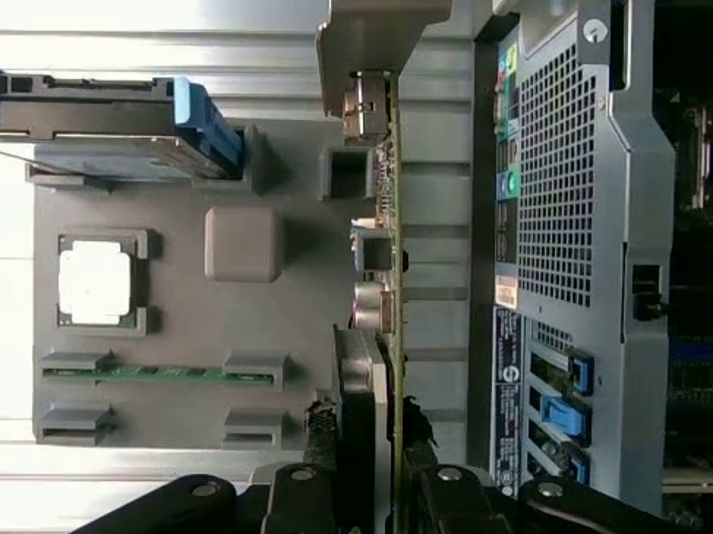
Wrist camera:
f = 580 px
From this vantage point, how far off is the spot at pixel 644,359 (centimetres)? 20.6
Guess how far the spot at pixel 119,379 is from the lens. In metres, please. 0.329
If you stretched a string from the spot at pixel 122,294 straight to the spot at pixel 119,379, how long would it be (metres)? 0.050
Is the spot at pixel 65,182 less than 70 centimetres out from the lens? Yes.
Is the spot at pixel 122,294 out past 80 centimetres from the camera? No.
